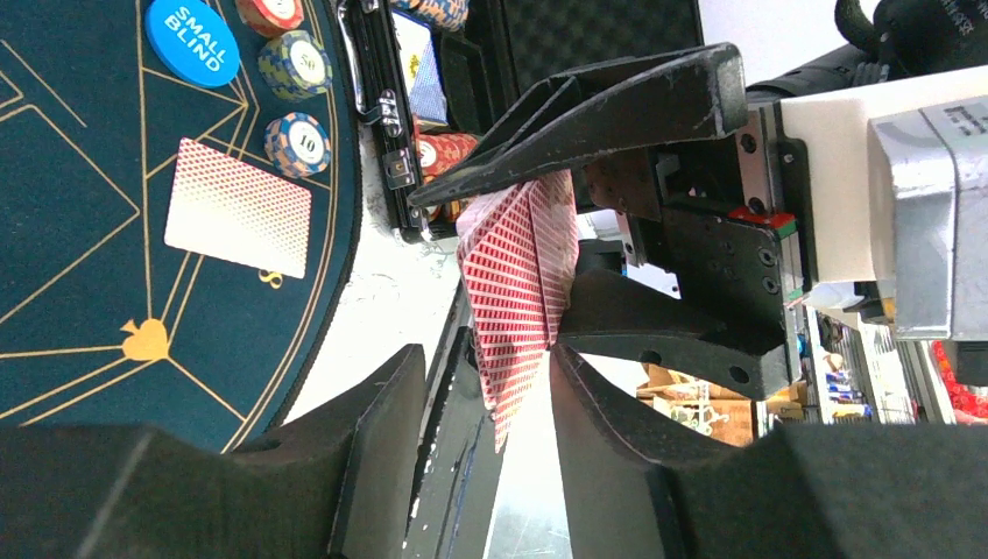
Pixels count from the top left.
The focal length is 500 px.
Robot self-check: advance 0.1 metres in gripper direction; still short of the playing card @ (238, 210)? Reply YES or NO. YES
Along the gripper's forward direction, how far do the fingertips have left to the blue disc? about 0.21 metres
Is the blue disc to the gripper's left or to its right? left
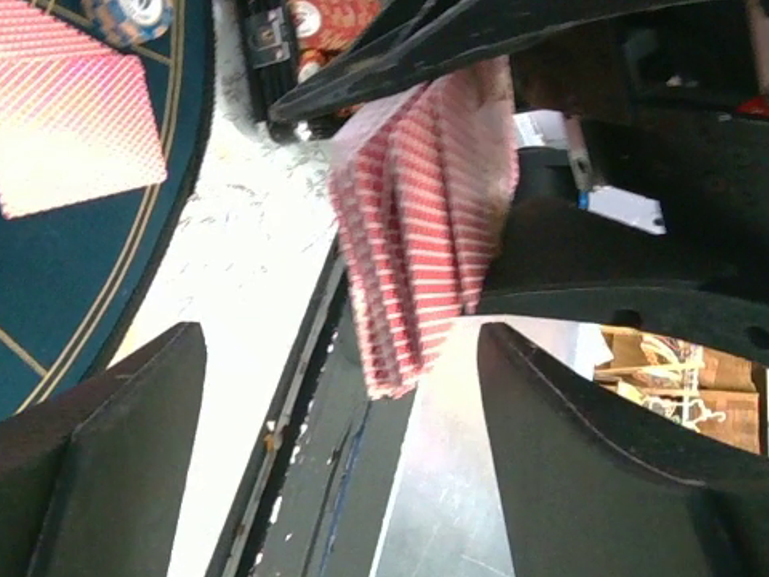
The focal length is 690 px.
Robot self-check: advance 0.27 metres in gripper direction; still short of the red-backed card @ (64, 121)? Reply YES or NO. NO
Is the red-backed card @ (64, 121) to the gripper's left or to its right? left
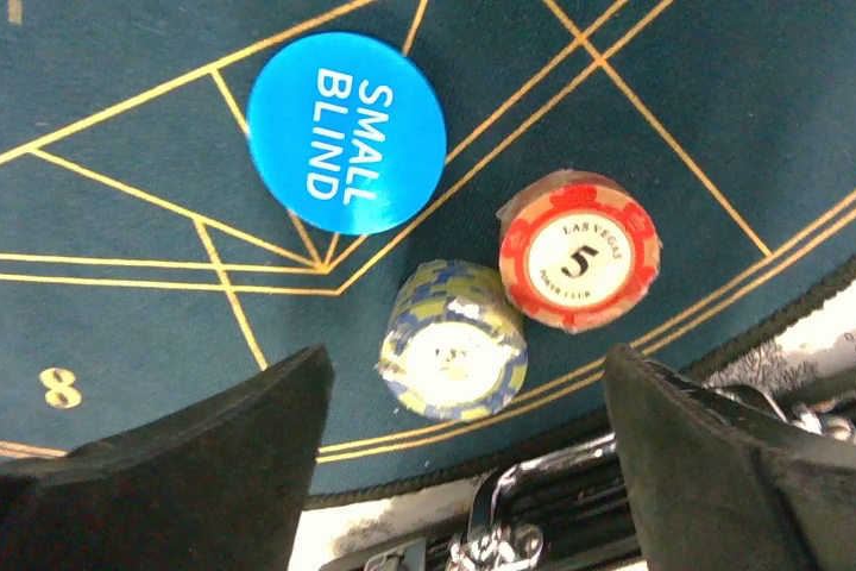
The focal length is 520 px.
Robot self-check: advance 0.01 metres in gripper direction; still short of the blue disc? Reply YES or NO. YES
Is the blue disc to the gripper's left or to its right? left
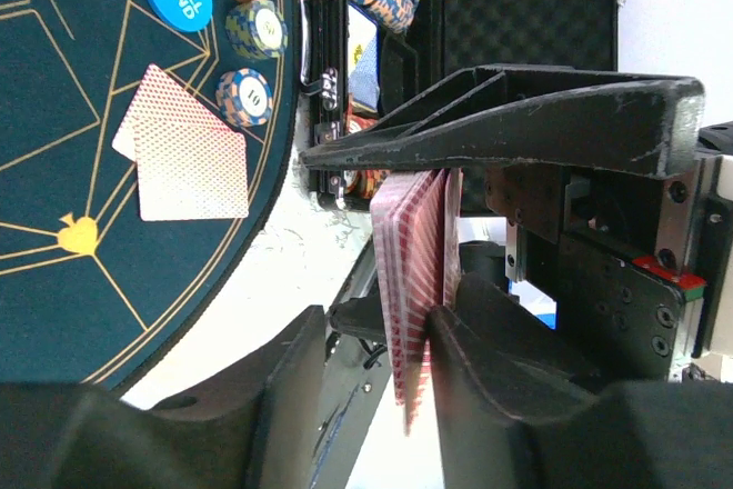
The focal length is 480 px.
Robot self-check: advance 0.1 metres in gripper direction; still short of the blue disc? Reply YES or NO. YES
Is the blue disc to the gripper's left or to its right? left
